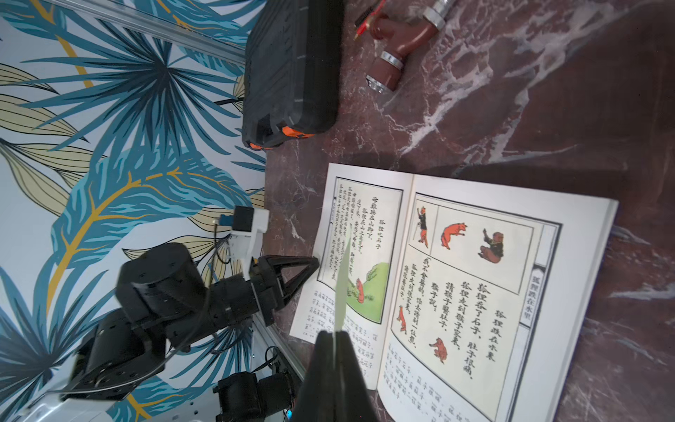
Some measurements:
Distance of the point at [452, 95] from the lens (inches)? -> Somewhere near 9.4 inches.
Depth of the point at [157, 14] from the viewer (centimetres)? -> It's roughly 58.1 centimetres from the lens.
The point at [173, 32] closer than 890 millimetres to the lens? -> yes
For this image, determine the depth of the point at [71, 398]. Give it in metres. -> It's roughly 0.245 metres from the lens.
